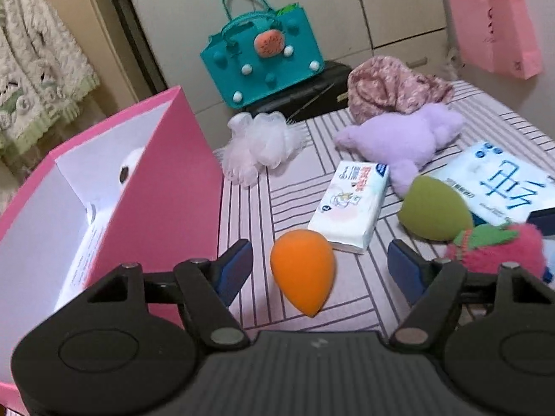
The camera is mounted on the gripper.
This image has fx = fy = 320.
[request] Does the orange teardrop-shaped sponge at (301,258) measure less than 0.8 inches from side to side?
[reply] no
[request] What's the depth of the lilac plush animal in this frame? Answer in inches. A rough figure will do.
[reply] 10 inches
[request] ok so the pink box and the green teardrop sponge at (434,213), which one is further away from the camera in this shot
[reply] the pink box
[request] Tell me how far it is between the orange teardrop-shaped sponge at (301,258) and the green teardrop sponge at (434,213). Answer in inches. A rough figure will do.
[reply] 3 inches
